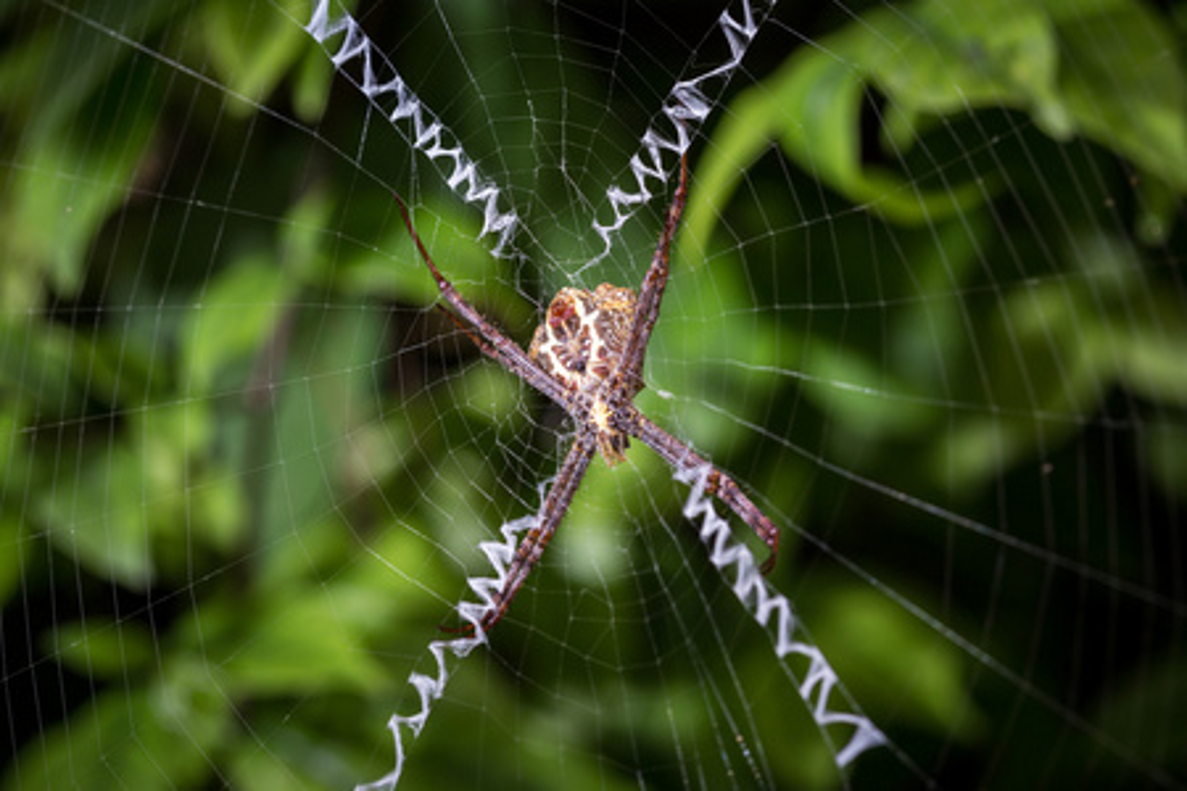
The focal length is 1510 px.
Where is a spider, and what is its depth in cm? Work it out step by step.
Location: (592, 388)
Endpoints: (502, 615), (571, 288)
Size in the image = sqrt((571 - 502)^2 + (615 - 288)^2) = 334 px
Actual size: about 2.5 cm
Distance from the camera = focal length * actual size / size in the image = 1510 * 2.5 / 334 = 11.3 cm
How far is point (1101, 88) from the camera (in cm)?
8.9
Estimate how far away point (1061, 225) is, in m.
0.098
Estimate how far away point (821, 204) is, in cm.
10.5
